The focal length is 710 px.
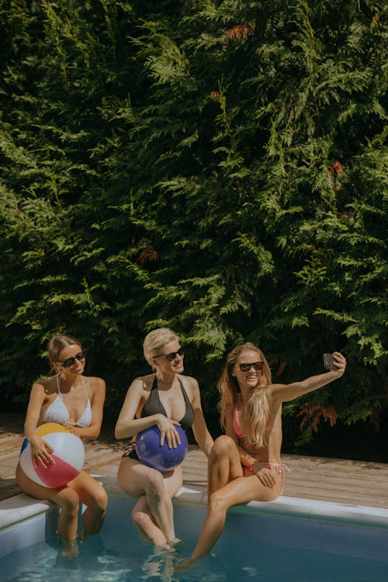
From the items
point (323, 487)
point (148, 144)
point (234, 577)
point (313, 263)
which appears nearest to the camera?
point (234, 577)

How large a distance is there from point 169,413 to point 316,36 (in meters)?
4.34

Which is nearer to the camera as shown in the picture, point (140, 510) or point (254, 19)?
point (140, 510)

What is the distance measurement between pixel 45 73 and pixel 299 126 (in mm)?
3800

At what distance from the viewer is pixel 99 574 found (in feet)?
14.6

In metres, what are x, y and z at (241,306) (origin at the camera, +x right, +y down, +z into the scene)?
(0.49, 0.16, 7.23)

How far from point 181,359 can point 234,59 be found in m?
3.89

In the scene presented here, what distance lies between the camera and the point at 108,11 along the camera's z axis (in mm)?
8508

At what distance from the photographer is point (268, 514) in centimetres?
474

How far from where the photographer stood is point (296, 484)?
5.71 metres

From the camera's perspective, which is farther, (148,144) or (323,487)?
(148,144)

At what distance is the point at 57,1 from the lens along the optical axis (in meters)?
9.30

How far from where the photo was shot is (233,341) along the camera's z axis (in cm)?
716

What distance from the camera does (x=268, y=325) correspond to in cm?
702

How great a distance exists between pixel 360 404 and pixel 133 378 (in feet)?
8.61

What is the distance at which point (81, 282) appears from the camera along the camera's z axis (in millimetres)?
8055

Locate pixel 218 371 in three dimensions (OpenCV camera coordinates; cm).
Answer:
(26, 84, 743)

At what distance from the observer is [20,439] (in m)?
7.66

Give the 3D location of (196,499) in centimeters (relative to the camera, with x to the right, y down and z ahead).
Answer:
(2, 146, 498)

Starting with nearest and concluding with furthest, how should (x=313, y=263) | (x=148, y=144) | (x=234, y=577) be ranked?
1. (x=234, y=577)
2. (x=313, y=263)
3. (x=148, y=144)

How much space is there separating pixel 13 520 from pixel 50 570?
42cm

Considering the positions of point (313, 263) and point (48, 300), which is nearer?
point (313, 263)

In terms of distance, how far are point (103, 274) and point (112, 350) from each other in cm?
87
